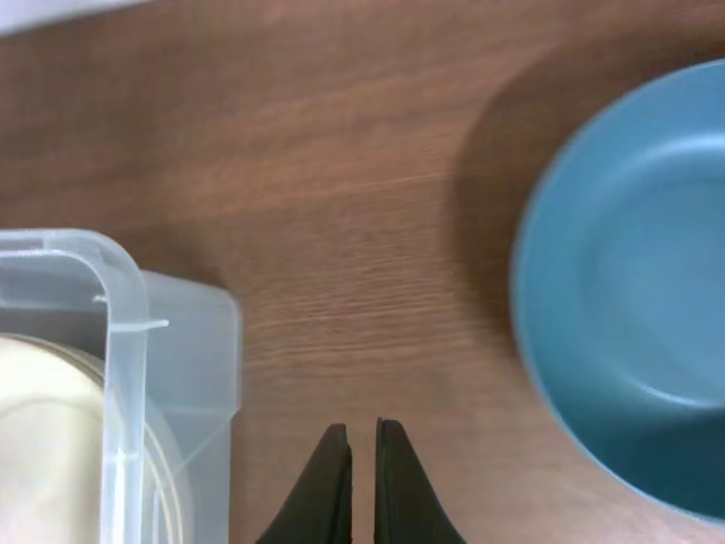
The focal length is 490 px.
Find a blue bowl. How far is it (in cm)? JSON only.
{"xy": [677, 263], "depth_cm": 25.1}
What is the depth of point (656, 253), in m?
0.253
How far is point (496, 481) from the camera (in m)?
0.263
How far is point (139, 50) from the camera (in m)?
0.310
